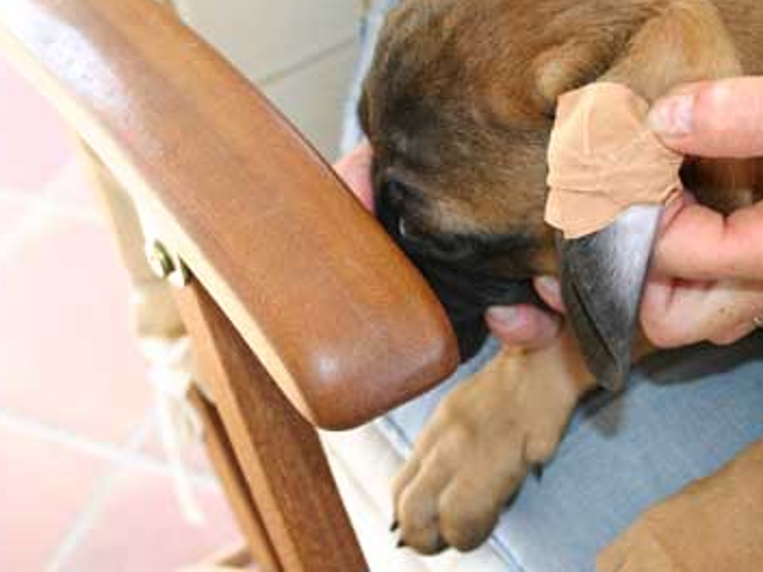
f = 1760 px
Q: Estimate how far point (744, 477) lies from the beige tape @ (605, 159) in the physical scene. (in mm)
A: 151 mm
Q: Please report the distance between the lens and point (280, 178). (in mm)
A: 471 mm
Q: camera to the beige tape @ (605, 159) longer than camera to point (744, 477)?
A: nope
